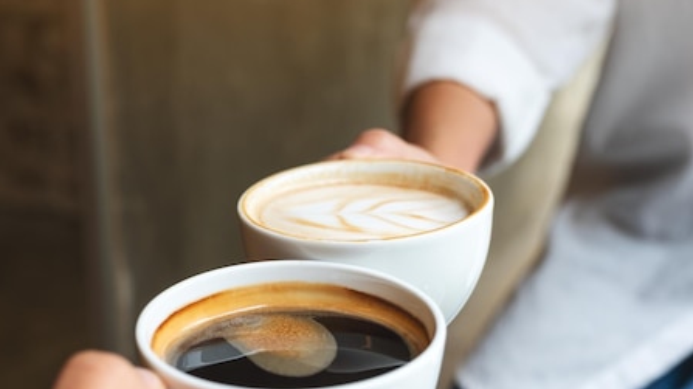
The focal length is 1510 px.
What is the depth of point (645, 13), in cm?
76.9
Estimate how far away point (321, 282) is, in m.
0.50
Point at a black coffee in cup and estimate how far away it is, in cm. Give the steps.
Pixel: (290, 335)
Opposite edges: (154, 341), (427, 335)
Span in pixels = √((427 - 154)² + (341 - 335)²) = 273 px
Actual span ≈ 8.9 cm
Depth = focal length × actual span / span in pixels = 1510 × 8.9 / 273 = 49.2 cm
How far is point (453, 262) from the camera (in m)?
0.52
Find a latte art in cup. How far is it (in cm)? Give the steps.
Pixel: (358, 211)
Opposite edges: (250, 213), (470, 209)
Span in pixels = √((470 - 250)² + (213 - 209)²) = 220 px
Actual span ≈ 8.3 cm
Depth = focal length × actual span / span in pixels = 1510 × 8.3 / 220 = 57.0 cm
